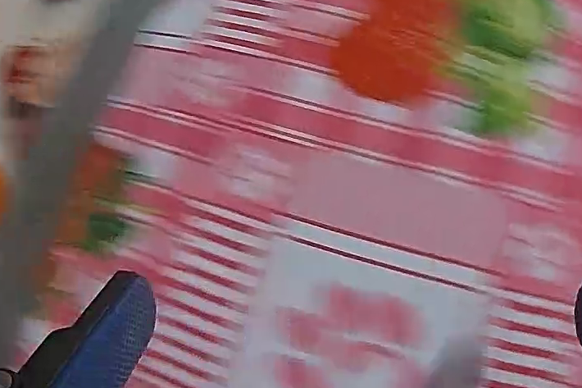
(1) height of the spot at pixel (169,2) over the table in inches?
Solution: ~0.0 inches
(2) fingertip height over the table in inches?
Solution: ~0.9 inches
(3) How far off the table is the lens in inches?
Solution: ~6.1 inches
